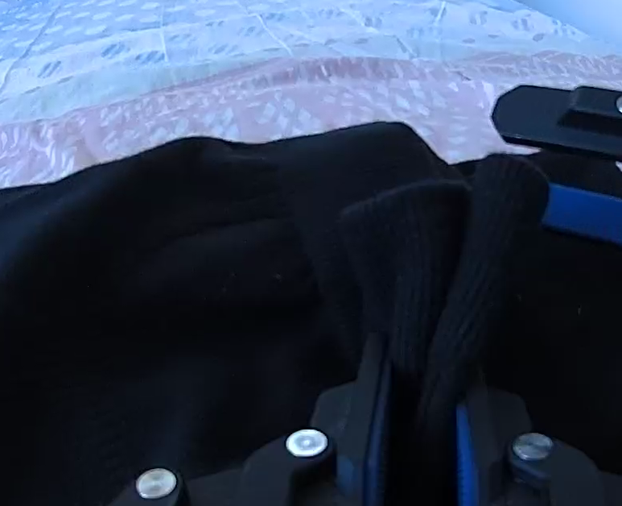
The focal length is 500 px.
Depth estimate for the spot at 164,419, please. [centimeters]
12.4
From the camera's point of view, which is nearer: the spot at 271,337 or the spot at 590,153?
spot at 590,153
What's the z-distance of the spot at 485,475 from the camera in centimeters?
6.9
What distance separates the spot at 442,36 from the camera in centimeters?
47.1
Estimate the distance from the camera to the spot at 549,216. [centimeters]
15.8
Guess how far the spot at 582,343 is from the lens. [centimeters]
13.7
